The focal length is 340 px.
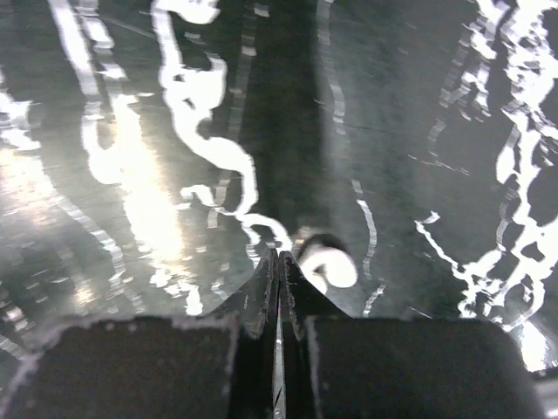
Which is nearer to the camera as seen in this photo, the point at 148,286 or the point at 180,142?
the point at 180,142

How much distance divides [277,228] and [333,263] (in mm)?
33

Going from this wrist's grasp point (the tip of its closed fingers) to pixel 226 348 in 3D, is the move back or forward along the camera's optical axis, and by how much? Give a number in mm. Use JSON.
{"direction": "back", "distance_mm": 112}

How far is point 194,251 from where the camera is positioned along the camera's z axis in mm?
163

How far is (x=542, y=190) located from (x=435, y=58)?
0.283 feet

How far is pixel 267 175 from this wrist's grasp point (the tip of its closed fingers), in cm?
3.7

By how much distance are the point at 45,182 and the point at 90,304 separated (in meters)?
0.064

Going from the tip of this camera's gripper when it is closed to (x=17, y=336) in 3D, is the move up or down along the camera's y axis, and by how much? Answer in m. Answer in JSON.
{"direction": "down", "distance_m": 0.044}

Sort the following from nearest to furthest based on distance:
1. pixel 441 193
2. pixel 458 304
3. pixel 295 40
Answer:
pixel 295 40, pixel 441 193, pixel 458 304

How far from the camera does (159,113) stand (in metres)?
0.138

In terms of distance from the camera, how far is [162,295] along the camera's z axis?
0.171 meters

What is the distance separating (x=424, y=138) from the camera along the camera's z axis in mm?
149

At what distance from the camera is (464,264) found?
6.97 inches

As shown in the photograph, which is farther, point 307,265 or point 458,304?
point 458,304

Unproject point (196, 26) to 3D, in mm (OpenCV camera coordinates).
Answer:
(-32, -70, 127)

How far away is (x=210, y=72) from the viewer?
0.437ft

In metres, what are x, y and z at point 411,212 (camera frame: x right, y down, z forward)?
(0.062, 0.000, 0.163)

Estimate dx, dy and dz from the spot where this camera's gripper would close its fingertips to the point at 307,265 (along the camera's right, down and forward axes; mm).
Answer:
(14, 6, 18)

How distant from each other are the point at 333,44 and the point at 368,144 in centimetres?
4.3

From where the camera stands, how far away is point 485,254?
0.175 meters

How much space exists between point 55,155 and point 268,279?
0.107 meters

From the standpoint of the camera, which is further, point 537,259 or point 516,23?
point 537,259

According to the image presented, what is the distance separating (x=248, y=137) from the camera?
5.67 inches

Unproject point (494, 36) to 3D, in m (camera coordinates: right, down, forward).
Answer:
(0.085, -0.071, 0.135)

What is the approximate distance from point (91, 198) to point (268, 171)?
7.9cm

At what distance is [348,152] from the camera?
5.89 inches

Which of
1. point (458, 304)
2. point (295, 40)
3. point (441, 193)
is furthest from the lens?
point (458, 304)
